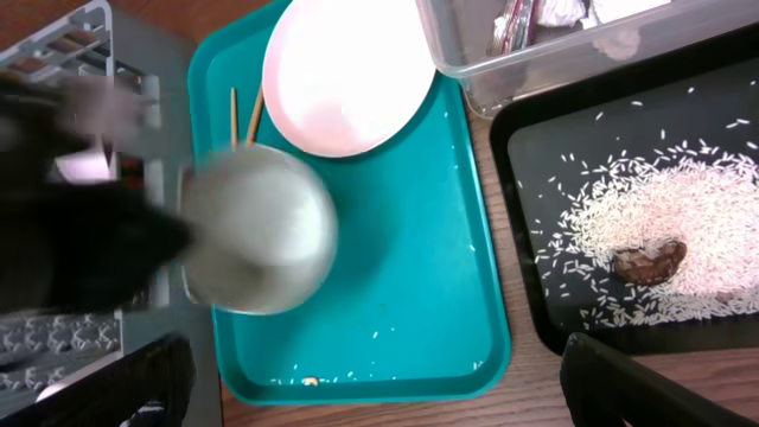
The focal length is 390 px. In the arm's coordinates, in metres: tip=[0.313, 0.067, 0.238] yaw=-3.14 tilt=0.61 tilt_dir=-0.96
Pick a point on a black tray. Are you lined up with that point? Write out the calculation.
Black tray: pixel (713, 65)
Going straight down, the gripper lands at: (485, 271)
Error right in the image ≈ 0.154 m
Error up in the image ≈ 0.146 m
Image right, in the arm's axes = (cos(yaw), sin(yaw)) = (cos(-3.14), sin(-3.14)) = (-1.000, -0.002)
Image up, in the arm's axes = (-sin(yaw), cos(yaw)) = (0.002, -1.000)
Move = error right × image right + error up × image up = 0.154 × (-1.000, -0.002) + 0.146 × (0.002, -1.000) = (-0.154, -0.146) m
New position = tip + move = (0.313, 0.067) + (-0.154, -0.146) = (0.159, -0.079) m
Distance to move = √((-0.154)² + (-0.146)²) = 0.212 m
Lined up (within 0.02 m)? 0.212 ≥ 0.02, so no
